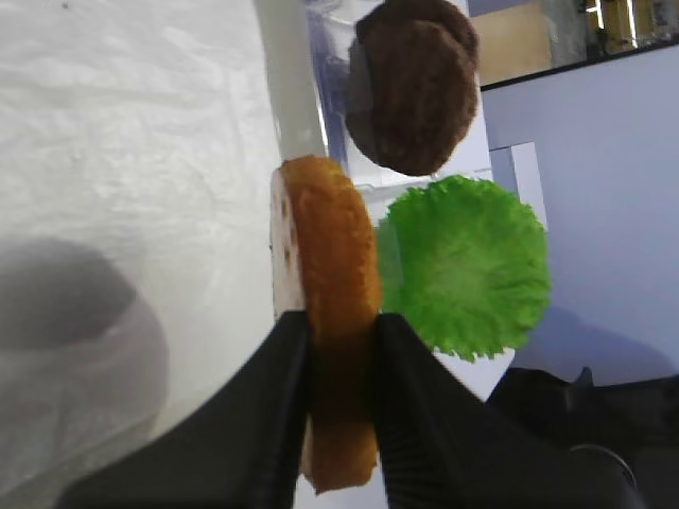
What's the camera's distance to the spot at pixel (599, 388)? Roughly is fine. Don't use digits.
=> one hundred fifty-six centimetres
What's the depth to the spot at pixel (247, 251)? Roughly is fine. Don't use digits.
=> twenty-six centimetres
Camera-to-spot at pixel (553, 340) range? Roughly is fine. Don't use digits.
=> one hundred eighty-four centimetres
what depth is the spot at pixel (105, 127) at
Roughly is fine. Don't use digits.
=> twenty centimetres
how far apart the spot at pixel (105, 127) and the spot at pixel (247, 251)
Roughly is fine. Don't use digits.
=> nine centimetres
